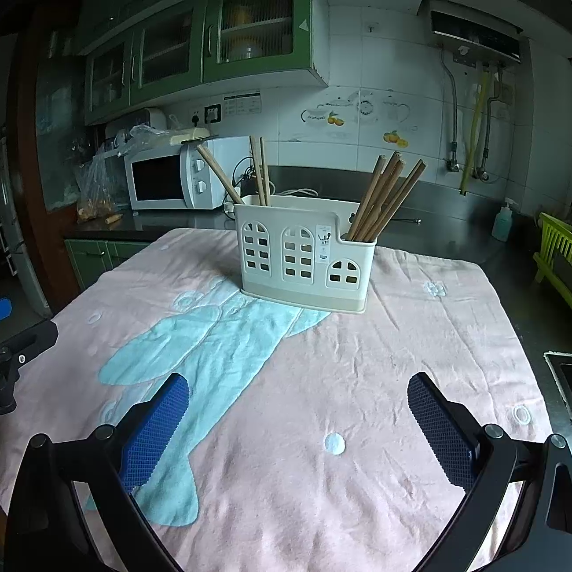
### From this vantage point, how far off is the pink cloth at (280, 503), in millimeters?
173 mm or so.

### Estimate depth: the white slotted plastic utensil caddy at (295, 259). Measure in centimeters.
The depth is 35.8 cm.

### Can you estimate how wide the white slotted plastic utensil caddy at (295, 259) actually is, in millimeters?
Roughly 187 mm.

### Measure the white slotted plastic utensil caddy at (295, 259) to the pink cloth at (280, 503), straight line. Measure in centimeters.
Straight line: 28.6 cm.

